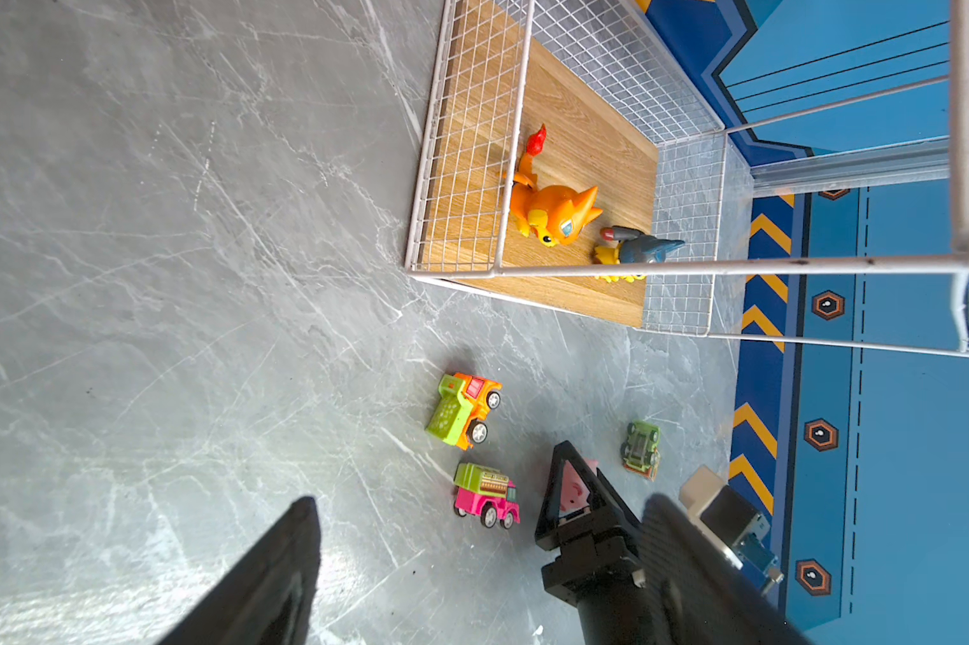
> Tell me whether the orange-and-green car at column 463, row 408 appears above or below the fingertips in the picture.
Above.
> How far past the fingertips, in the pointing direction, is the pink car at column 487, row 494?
13.6cm.
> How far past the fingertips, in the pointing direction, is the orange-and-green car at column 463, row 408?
14.9cm.
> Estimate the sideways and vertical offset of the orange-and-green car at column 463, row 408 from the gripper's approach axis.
1.1cm left; 10.7cm down.
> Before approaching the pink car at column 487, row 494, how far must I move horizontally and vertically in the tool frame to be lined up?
0.5cm right; 16.6cm down.
